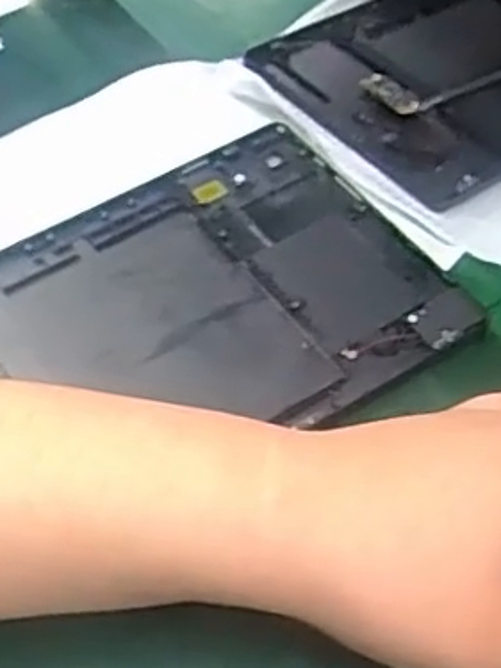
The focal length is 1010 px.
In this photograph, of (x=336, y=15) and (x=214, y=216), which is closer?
(x=214, y=216)

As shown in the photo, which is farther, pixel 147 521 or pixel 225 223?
pixel 225 223

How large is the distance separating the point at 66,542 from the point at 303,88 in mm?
333

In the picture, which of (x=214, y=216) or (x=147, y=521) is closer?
(x=147, y=521)

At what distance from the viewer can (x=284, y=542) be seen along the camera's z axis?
294mm

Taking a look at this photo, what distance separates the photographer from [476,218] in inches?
19.17

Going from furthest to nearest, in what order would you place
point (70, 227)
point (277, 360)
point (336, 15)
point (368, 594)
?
1. point (336, 15)
2. point (70, 227)
3. point (277, 360)
4. point (368, 594)

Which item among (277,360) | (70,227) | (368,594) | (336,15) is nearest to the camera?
(368,594)

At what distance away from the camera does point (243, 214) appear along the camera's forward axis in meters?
0.472

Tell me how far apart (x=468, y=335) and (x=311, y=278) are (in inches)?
2.84

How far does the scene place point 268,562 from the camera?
0.296 meters

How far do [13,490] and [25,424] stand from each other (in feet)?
0.073

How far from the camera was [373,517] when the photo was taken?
0.296m

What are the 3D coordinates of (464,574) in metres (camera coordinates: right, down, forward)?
(0.063, 0.071, 0.293)

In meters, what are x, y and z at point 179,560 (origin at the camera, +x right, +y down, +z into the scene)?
(-0.021, 0.068, 0.299)

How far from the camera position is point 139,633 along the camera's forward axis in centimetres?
32.8

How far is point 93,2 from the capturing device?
0.595 metres

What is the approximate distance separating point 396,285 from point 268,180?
0.287ft

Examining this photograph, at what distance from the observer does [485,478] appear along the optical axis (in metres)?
0.305

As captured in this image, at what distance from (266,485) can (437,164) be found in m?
0.265

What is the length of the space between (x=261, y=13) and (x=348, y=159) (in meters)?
0.147

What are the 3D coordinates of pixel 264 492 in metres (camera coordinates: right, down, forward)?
(0.004, 0.047, 0.296)

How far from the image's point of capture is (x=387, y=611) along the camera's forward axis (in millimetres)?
293
